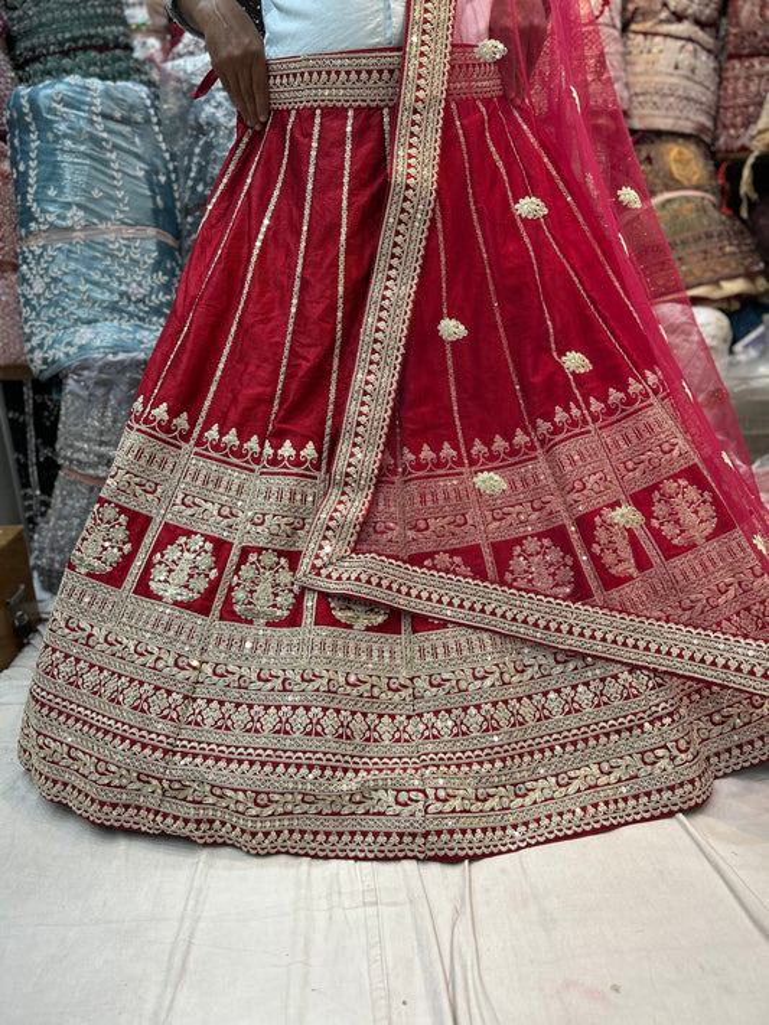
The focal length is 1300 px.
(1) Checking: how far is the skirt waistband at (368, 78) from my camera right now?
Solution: 1.8 m
